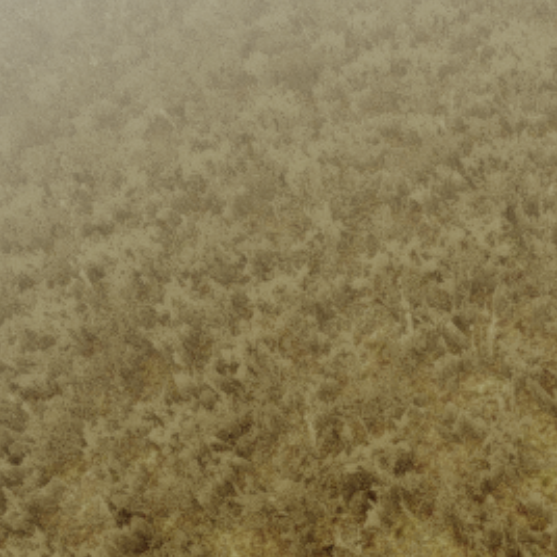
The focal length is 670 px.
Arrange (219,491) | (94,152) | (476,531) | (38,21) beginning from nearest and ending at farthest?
(476,531)
(219,491)
(94,152)
(38,21)

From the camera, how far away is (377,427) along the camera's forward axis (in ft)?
16.9

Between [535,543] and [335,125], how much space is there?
5150 mm

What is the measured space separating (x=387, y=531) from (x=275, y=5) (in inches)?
312

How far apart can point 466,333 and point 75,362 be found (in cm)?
363

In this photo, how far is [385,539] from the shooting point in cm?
457

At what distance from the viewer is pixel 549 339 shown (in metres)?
5.18

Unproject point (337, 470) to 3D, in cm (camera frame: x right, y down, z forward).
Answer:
(40, 134, 468)

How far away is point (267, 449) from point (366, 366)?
106 cm

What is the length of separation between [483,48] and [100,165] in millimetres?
4780

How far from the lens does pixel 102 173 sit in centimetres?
849

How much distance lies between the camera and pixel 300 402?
5469 mm

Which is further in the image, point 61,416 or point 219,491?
point 61,416

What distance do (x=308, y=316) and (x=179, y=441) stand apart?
1492mm

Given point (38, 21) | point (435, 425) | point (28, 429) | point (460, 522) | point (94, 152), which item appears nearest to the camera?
point (460, 522)

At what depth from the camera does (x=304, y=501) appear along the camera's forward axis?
4.82 meters

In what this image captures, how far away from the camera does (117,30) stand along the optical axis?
11.3 meters

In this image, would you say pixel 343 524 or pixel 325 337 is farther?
pixel 325 337

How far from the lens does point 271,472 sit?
17.0 ft

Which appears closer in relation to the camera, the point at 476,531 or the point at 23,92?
the point at 476,531

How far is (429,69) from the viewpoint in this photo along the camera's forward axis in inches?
291

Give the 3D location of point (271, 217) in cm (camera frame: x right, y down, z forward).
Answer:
(-10, -67, 723)

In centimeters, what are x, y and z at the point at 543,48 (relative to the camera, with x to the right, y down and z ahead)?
(251, -220, 648)
